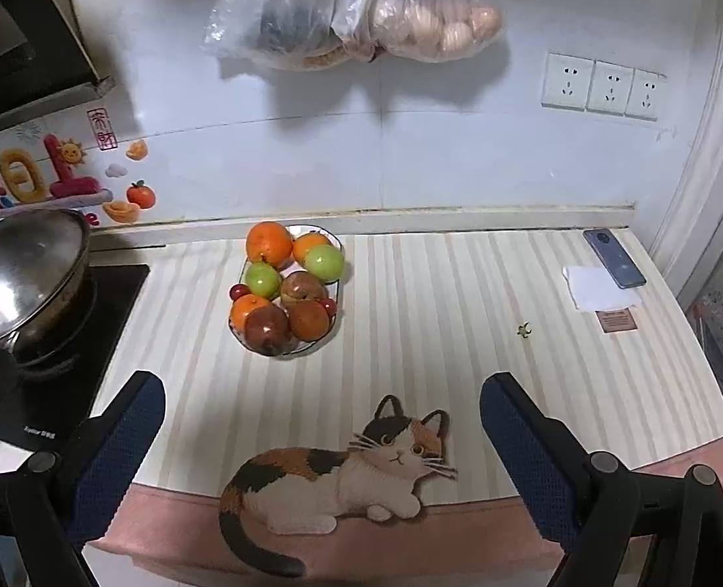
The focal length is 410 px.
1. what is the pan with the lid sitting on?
it's sitting on the black cooktop.
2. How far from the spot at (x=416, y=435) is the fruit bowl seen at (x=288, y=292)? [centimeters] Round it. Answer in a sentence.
The real-world distance between the fruit bowl seen at (x=288, y=292) and the spot at (x=416, y=435) is approximately 26cm.
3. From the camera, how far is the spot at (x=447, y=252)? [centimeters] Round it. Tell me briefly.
The camera is separated from the spot at (x=447, y=252) by 70cm.
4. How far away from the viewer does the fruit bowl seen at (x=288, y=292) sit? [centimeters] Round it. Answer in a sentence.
Looking through the camera, the fruit bowl seen at (x=288, y=292) is about 56cm away.
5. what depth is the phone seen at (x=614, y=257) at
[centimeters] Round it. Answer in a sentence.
In camera coordinates, the phone seen at (x=614, y=257) has a depth of 67cm.
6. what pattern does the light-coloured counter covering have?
stripes
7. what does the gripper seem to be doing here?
maybe getting ready to handle fruit
